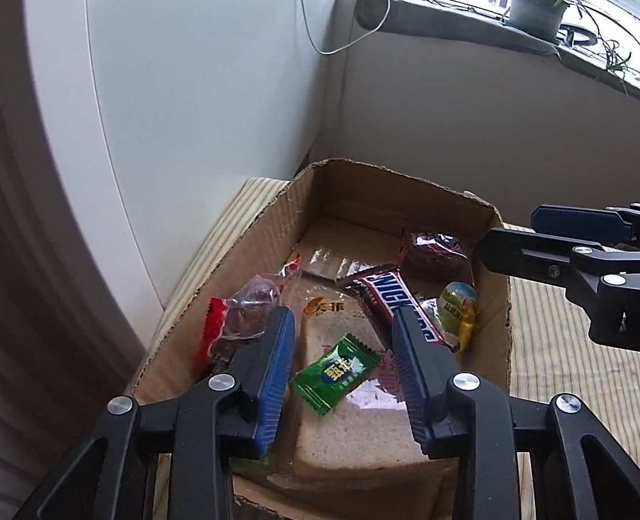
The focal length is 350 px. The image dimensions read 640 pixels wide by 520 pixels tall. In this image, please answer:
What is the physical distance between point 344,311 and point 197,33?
21.8 centimetres

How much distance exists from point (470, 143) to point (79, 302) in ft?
2.50

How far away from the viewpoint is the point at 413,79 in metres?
0.63

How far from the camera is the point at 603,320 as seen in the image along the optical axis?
0.07 metres

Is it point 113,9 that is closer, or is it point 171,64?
point 113,9

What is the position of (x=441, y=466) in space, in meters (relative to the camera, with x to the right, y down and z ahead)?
(0.059, 0.108, 0.148)

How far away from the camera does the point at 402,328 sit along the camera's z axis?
104 millimetres

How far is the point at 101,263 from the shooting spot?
162 mm

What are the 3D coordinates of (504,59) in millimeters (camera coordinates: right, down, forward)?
(372, -402, 544)

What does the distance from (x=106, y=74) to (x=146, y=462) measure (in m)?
0.17

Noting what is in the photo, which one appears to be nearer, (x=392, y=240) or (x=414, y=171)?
(x=392, y=240)

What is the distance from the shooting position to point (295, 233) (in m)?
0.29

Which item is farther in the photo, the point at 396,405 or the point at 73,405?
the point at 73,405

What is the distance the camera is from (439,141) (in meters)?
0.71

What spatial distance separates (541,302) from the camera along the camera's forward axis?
0.902 feet

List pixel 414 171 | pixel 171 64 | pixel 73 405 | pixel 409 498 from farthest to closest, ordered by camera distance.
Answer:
pixel 414 171, pixel 73 405, pixel 171 64, pixel 409 498

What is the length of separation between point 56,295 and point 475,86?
0.76 metres

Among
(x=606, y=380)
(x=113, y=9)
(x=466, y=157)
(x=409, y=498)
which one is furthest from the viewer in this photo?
(x=466, y=157)

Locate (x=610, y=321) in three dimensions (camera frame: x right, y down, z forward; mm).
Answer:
(80, 20, 71)

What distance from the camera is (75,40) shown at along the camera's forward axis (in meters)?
0.10

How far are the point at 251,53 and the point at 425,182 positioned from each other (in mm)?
211

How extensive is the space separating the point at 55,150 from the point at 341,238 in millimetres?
240

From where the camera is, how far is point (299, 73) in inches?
18.64
